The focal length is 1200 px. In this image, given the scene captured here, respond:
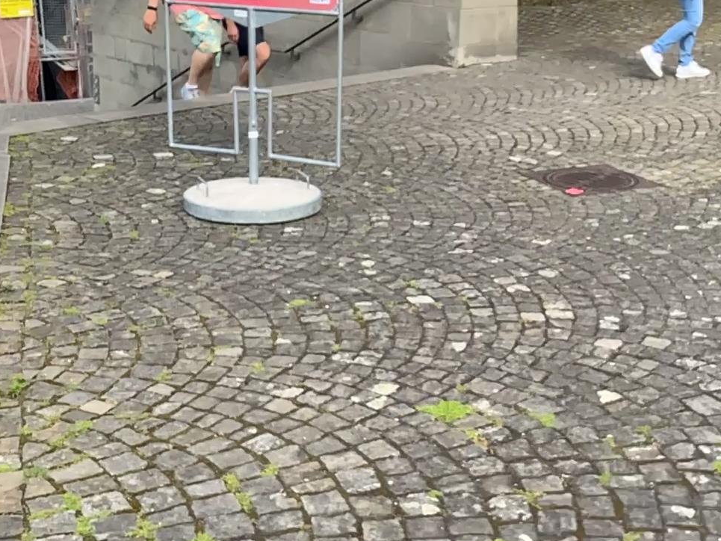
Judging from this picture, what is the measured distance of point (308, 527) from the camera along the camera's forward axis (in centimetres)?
282

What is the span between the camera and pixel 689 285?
4.46 metres

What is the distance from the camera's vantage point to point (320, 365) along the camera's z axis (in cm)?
376

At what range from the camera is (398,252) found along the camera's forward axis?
16.1ft

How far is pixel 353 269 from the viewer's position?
4.71 meters

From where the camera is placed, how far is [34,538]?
2800mm

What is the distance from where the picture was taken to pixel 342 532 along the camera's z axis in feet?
9.17

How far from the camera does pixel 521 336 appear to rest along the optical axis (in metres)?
3.99

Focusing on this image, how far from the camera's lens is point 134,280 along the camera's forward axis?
4.64 metres
